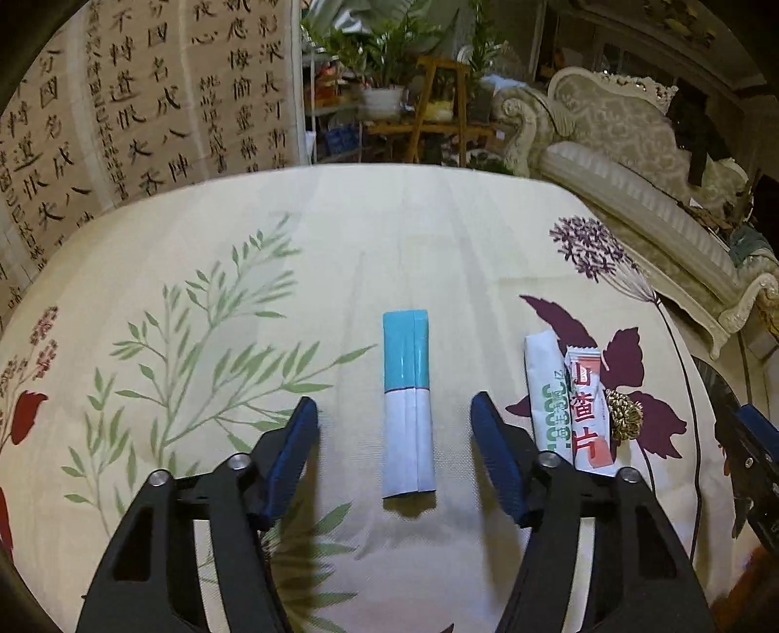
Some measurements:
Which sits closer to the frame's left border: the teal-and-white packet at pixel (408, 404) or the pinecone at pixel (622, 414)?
the teal-and-white packet

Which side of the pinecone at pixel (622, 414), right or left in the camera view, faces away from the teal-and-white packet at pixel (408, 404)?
right

